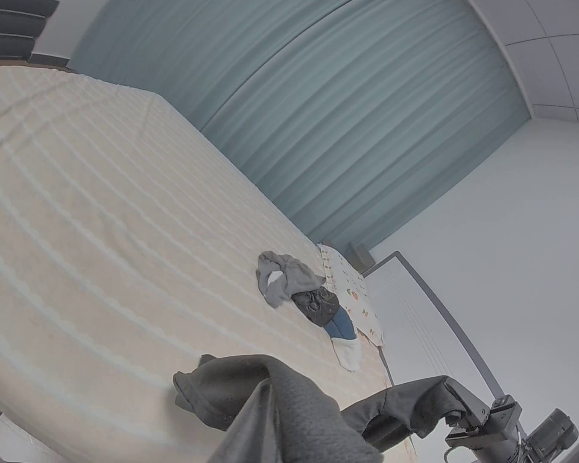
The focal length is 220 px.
Seen from the camera, which is farther off, the spot at (410, 328) or the spot at (388, 244)? Answer in a sentence.
Of the spot at (410, 328) and the spot at (388, 244), the more distant from the viewpoint is the spot at (388, 244).
For the log: distance between the spot at (388, 244) and the spot at (186, 168)? Answer in a sentence.
distance from the spot at (388, 244) to the spot at (186, 168) is roughly 1.65 meters
Where along the depth axis is the spot at (231, 149), counting from the camera? Answer in a sentence.
From the lens, the spot at (231, 149) is about 1.65 meters away.
Find the distance between the spot at (364, 158) and the camera. Answer in a sentence.
From where the picture was taken, the spot at (364, 158) is about 1.67 meters away.
Checking: how far is the spot at (475, 188) from the spot at (388, 268)? Answer in a sentence.
The distance separating the spot at (475, 188) and the spot at (388, 268) is roughly 1.00 meters.
At what distance from the camera does the spot at (475, 188) appear? Answer in a sentence.
The camera depth at the spot at (475, 188) is 1.48 meters.
Find the depth of the spot at (388, 268). Answer in a sentence.
The distance from the camera to the spot at (388, 268) is 1.55 meters.
